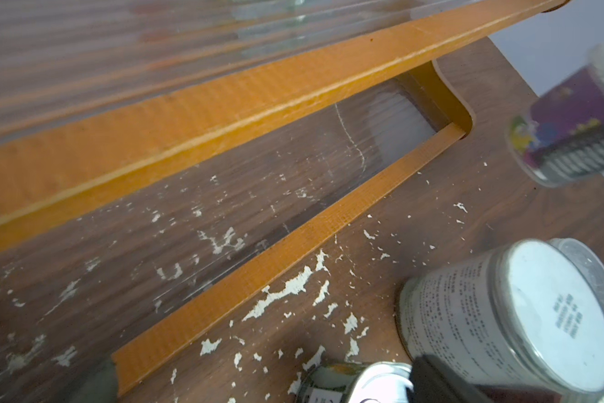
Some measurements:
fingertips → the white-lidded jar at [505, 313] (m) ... 0.170
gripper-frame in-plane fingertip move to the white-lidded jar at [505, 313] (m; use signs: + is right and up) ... [0.145, -0.053]
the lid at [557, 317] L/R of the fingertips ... right
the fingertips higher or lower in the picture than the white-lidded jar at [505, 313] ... lower
